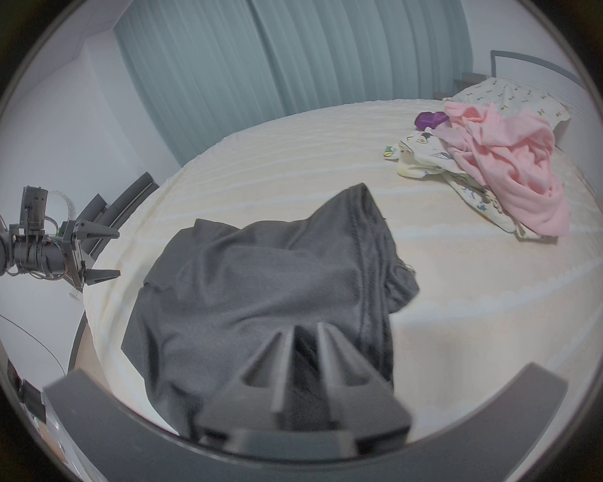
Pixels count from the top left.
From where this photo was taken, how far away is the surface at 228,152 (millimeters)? 628
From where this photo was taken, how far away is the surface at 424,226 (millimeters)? 143
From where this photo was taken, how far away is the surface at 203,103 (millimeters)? 1177
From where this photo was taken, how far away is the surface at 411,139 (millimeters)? 214
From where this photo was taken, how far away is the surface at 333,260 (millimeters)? 155
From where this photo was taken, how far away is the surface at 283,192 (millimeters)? 253
